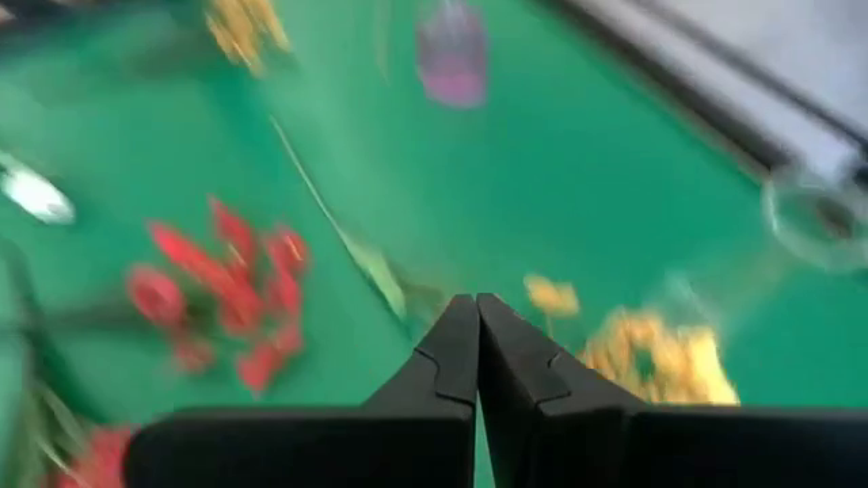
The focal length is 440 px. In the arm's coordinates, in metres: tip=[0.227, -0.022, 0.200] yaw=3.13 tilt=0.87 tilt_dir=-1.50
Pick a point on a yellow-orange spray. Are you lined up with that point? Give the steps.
Yellow-orange spray: at (665, 355)
Where the gripper would land if lowered straight down: (479, 420)
Gap right in the image ~ 0.126 m
Gap up in the image ~ 0.037 m
Image right, in the arm's axes = (cos(yaw), sin(yaw)) = (cos(3.13), sin(3.13)) = (-1.000, 0.012)
Image up, in the arm's axes = (-sin(yaw), cos(yaw)) = (-0.012, -1.000)
Move = gap right * image right + gap up * image up = 0.126 * (-1.000, 0.012) + 0.037 * (-0.012, -1.000) = (-0.126, -0.035) m
New position = tip + move = (0.227, -0.022) + (-0.126, -0.035) = (0.101, -0.057) m
Distance to move = sqrt((-0.126)**2 + (-0.035)**2) = 0.131 m
Lined up (within 0.02 m)? 0.131 >= 0.02, so no
